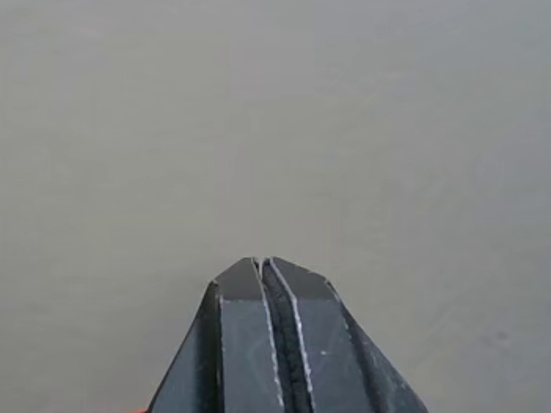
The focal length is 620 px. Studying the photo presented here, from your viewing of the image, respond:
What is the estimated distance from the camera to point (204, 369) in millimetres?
66

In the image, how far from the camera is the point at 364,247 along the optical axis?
12.5cm

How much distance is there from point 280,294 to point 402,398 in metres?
0.019

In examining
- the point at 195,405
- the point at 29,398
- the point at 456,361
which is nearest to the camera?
the point at 195,405

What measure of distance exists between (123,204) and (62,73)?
0.117 feet

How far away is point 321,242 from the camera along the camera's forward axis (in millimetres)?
123

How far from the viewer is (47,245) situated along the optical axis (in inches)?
4.05

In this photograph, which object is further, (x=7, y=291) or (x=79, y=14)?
(x=79, y=14)

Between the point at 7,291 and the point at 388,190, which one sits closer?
the point at 7,291

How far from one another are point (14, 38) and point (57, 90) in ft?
0.056

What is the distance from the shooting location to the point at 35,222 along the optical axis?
0.105 meters

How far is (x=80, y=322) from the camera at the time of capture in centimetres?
9.7

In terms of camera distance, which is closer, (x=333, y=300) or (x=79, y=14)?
(x=333, y=300)

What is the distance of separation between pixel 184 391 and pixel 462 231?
3.49 inches

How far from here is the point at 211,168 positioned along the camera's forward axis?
0.412ft

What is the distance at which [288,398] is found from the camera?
63 mm

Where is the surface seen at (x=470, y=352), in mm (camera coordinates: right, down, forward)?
(36, 27, 116)

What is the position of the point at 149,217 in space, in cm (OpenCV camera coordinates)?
(-2.3, 0.2, 11.4)

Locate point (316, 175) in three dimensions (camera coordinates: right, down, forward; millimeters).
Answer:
(8, -7, 134)

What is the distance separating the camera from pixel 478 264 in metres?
0.132

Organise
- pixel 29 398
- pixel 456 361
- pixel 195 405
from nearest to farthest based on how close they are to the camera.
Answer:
pixel 195 405 < pixel 29 398 < pixel 456 361

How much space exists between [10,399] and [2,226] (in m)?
0.031
